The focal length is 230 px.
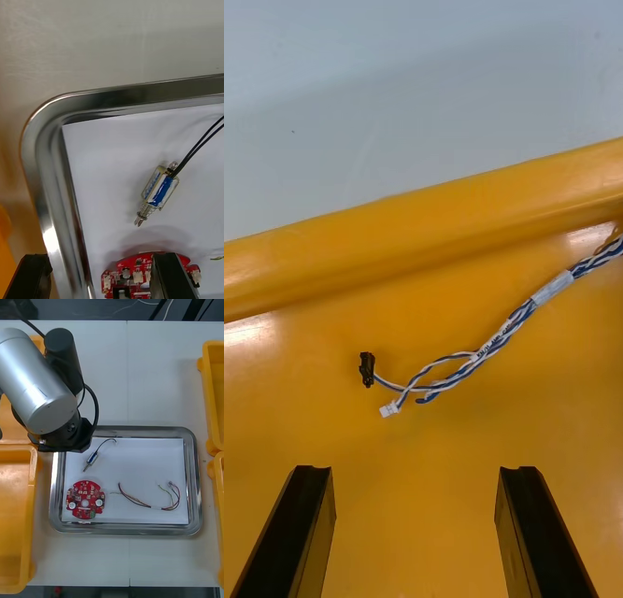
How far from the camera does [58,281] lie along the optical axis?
179mm

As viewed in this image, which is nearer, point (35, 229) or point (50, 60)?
point (50, 60)

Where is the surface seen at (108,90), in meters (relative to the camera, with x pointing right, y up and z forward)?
(-0.002, 0.033, 0.131)

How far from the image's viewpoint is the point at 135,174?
183 mm

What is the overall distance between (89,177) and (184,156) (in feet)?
0.25

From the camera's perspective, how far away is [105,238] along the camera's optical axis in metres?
0.20

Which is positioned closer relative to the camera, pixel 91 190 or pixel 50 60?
pixel 50 60

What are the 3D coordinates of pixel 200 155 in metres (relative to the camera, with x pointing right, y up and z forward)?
(0.069, -0.005, 0.183)

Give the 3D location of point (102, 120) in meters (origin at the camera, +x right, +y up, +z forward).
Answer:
(-0.007, 0.021, 0.165)

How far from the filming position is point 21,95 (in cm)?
15.7

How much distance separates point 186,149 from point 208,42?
0.248 feet

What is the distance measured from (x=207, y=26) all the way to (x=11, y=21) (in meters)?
0.13

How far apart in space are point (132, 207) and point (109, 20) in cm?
14.0

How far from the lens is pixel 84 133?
0.17 m

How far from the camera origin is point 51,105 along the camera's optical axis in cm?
13.3

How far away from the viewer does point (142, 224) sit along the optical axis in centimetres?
20.1

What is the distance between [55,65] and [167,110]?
0.08m

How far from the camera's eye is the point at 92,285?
0.22 meters

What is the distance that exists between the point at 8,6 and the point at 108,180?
13.5 centimetres

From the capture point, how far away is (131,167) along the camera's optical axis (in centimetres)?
18.0

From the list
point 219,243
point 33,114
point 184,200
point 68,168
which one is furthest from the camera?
point 219,243

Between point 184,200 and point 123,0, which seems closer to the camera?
point 123,0

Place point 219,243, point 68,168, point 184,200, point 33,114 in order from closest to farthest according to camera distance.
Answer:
point 33,114
point 68,168
point 184,200
point 219,243
